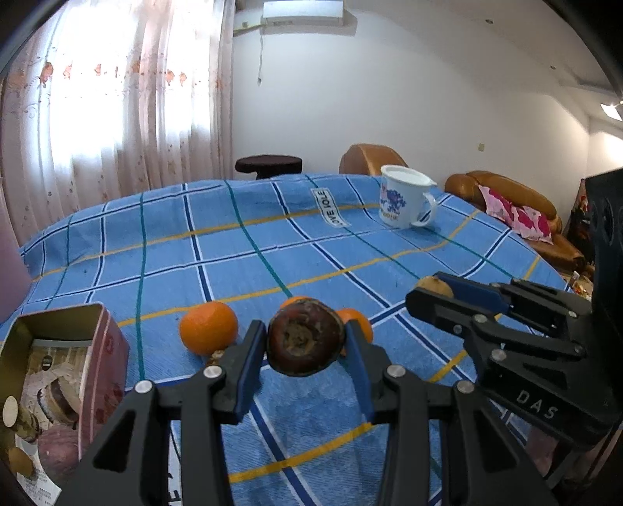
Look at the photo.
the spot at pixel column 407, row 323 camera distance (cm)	20.5
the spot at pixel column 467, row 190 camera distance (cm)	191.1
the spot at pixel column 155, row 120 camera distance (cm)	103.2
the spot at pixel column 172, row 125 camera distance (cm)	124.5
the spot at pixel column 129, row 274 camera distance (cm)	24.1
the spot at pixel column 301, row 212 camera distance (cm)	38.9
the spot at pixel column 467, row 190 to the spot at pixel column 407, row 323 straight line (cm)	245.1
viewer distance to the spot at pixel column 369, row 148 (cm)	133.0
